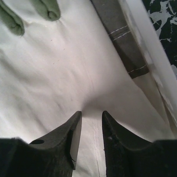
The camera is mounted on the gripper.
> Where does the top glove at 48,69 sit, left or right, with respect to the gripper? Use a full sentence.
Measured against the claw, the top glove at 48,69 lies left.
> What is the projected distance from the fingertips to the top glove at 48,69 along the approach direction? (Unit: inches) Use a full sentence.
Depth-wise, along the approach, the top glove at 48,69 lies in front of the fingers by 0.9 inches.
